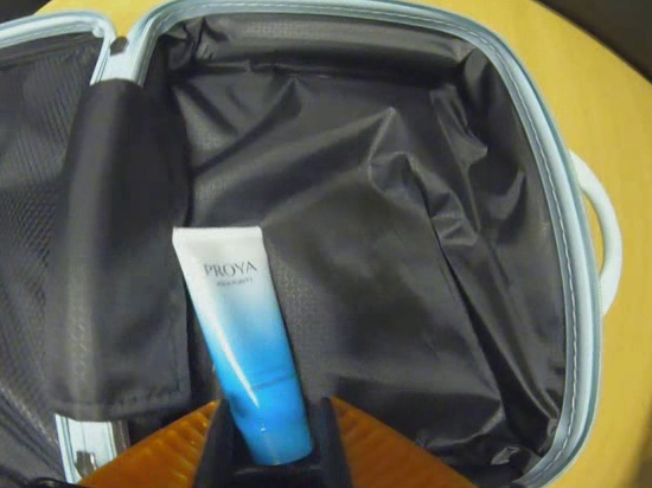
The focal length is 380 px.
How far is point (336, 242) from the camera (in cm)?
20.0
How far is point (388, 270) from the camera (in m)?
0.200
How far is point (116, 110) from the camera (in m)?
0.140
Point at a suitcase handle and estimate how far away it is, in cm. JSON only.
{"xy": [590, 186], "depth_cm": 18.0}
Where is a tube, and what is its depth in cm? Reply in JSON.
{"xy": [221, 251], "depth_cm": 17.2}
